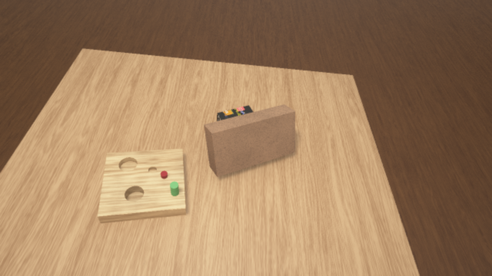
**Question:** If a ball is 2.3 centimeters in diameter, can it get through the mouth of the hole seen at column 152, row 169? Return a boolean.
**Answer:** False

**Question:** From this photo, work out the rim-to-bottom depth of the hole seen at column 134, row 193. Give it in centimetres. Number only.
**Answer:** 1.9

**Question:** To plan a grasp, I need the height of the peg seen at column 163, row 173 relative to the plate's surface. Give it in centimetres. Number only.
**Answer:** 0.8

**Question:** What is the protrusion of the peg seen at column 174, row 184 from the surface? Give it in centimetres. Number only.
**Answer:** 2.4

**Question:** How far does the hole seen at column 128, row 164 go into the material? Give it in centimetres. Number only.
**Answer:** 1.2

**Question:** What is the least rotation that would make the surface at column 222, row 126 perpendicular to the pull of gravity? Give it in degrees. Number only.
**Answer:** 21

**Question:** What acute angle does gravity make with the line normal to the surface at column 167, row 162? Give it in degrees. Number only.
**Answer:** 0

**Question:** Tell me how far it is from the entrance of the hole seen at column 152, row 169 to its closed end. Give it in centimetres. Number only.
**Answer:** 0.6

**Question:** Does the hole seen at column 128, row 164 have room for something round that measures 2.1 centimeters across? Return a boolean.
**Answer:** True

